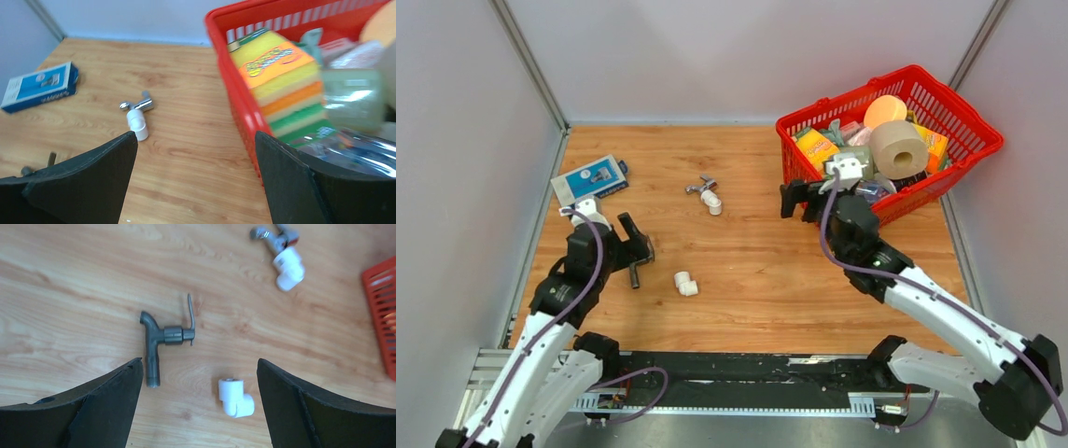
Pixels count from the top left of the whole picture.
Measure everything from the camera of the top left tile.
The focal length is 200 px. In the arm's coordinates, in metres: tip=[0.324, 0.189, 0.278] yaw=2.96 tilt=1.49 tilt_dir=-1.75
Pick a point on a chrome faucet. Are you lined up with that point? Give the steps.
Chrome faucet: at (137, 106)
Where the gripper would land if lowered straight down: (214, 204)
Offset right in the picture: about -0.169 m
Offset up in the picture: about 0.217 m
Picture right, in the arm's axes = (cos(yaw), sin(yaw)) = (cos(2.96), sin(2.96)) = (-0.984, 0.181)
Picture up, in the arm's axes = (-sin(yaw), cos(yaw)) = (-0.181, -0.984)
Move = offset right * picture right + offset up * picture up = -0.169 * (-0.984, 0.181) + 0.217 * (-0.181, -0.984) = (0.127, -0.244) m
Target = tip + move = (0.324, 0.189) + (0.127, -0.244) = (0.451, -0.055) m
Distance to move = sqrt(0.127^2 + (-0.244)^2) = 0.275 m
Lined up (within 0.02 m)? 0.275 >= 0.02, so no
